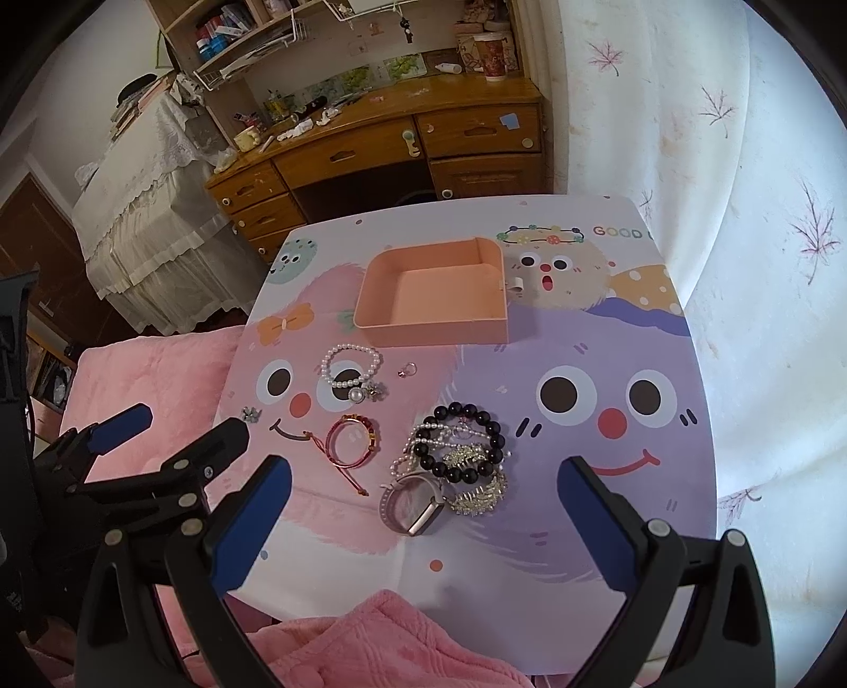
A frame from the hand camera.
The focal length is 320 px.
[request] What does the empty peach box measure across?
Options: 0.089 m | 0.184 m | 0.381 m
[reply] 0.184 m
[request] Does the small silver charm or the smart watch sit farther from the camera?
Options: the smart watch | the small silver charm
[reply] the small silver charm
